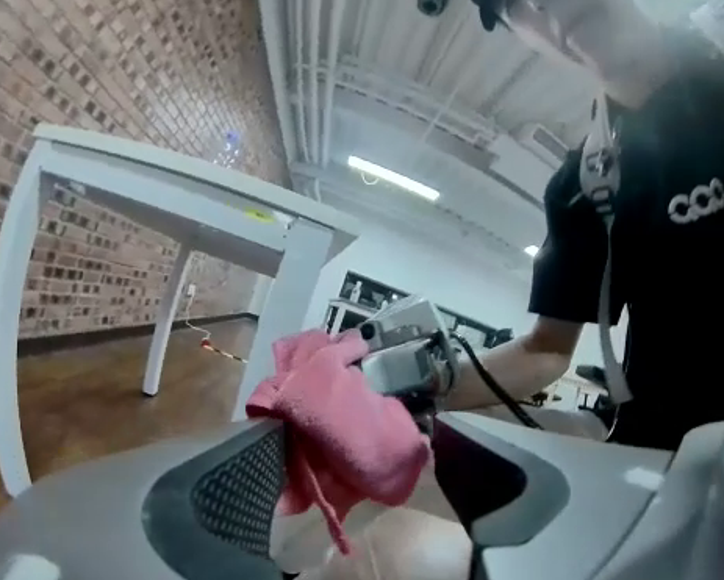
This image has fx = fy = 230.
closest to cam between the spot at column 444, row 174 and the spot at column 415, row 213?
the spot at column 444, row 174

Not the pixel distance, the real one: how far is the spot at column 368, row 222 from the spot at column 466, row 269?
2.08 m

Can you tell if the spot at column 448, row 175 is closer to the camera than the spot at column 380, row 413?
no

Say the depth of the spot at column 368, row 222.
4.11 m

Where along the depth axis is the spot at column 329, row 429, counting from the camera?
0.08 m

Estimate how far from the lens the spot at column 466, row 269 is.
4.34 m

